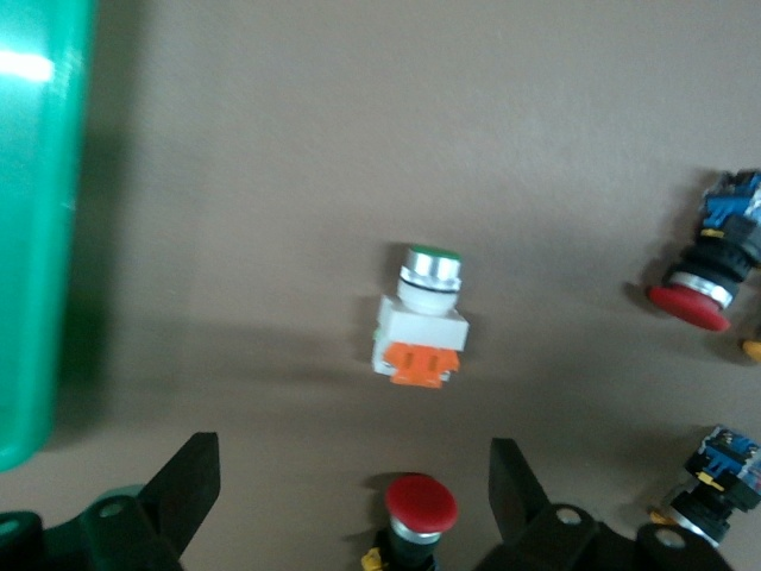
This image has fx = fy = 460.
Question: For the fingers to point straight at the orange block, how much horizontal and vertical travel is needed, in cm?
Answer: Centering the claw on the orange block means moving it 2.6 cm right and 2.5 cm up.

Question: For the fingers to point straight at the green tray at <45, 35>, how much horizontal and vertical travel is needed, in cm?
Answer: Centering the claw on the green tray means moving it 12.3 cm left and 16.1 cm up.

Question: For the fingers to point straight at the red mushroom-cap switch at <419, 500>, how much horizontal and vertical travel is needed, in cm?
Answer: Centering the claw on the red mushroom-cap switch at <419, 500> means moving it 2.9 cm right and 5.5 cm down.

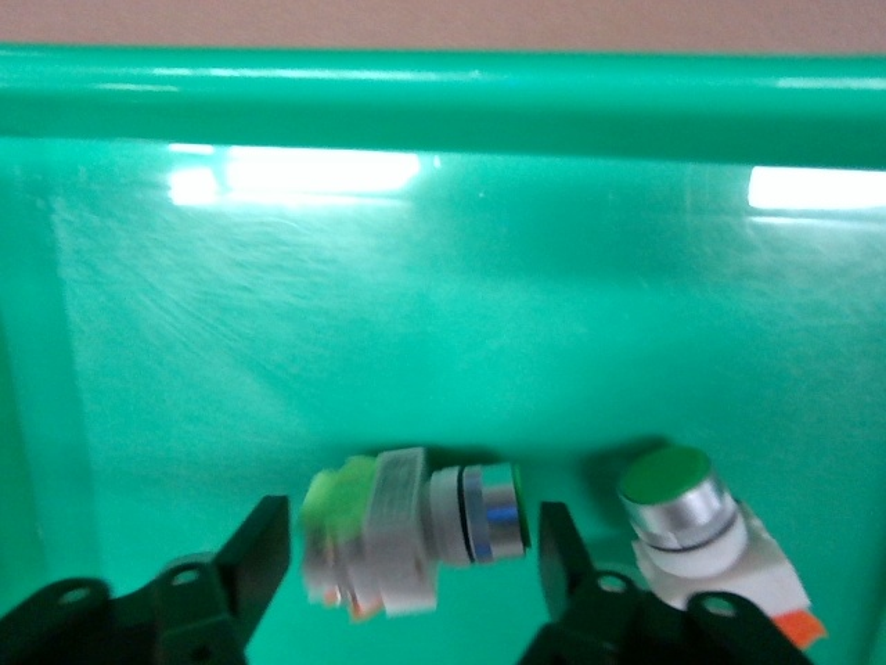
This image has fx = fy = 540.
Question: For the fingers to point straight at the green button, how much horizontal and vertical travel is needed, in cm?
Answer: Centering the claw on the green button means moving it 7.2 cm right and 2.6 cm up.

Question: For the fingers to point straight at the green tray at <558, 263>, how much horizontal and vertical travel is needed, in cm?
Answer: Centering the claw on the green tray means moving it 4.2 cm right and 8.4 cm up.

